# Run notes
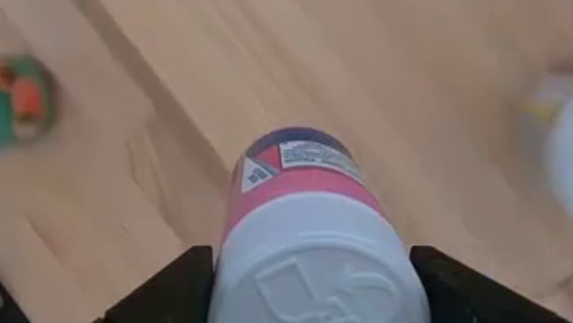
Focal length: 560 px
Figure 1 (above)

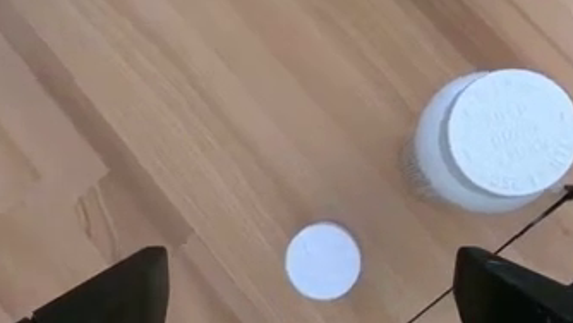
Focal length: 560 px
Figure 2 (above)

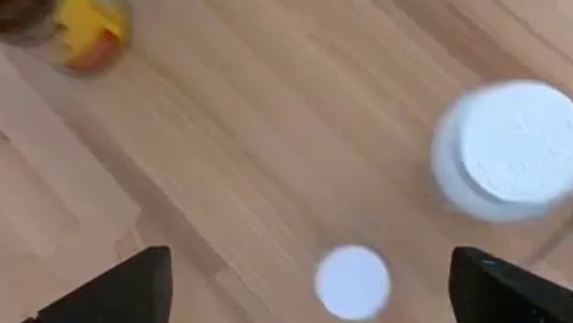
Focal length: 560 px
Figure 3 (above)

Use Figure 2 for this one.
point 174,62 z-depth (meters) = 0.379
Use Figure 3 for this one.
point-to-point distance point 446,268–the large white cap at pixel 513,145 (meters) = 0.147
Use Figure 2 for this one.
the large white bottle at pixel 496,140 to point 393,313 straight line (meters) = 0.167
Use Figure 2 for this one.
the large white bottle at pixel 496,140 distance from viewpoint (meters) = 0.223
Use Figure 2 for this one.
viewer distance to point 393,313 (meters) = 0.352
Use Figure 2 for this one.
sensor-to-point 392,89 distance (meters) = 0.362
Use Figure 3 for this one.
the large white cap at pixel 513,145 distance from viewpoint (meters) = 0.232
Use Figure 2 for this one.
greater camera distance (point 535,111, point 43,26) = point 43,26
